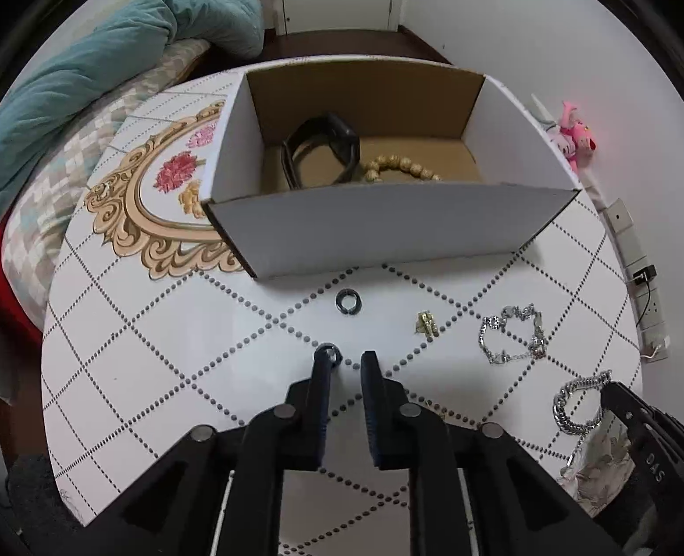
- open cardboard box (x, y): <383, 223>
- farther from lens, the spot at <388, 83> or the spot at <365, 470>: spot at <388, 83>
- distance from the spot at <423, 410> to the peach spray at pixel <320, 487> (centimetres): no peach spray visible
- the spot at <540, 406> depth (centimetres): 12.1
